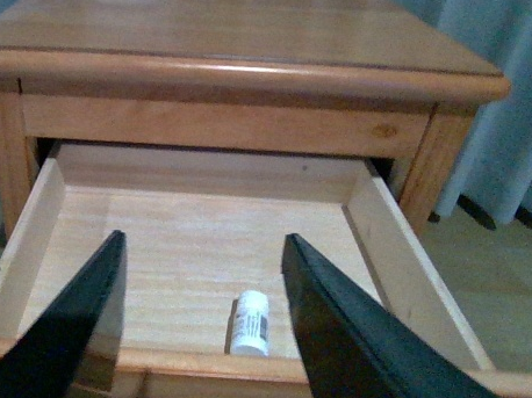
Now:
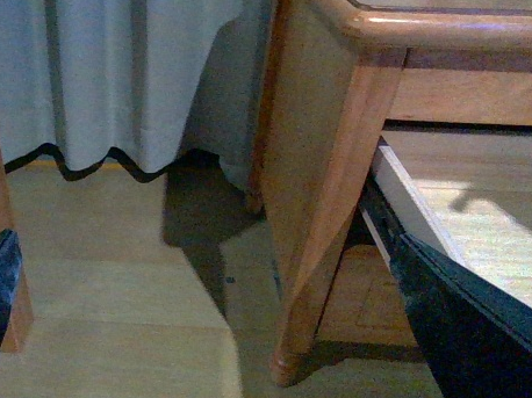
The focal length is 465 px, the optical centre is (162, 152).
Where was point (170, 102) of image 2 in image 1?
hidden
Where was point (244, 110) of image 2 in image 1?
hidden
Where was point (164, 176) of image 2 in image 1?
hidden
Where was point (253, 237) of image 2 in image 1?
hidden
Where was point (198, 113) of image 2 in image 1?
hidden
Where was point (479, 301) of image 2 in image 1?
on the gripper
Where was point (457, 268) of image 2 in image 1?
on the gripper
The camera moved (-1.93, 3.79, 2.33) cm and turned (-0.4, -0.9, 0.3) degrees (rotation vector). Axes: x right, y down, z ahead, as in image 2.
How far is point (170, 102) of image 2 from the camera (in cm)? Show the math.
Match in image 1: hidden, so can't triangulate
Depth by eye ≈ 88.3 cm
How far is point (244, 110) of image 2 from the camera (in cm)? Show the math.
Match in image 1: hidden, so can't triangulate
Depth by eye ≈ 88.3 cm
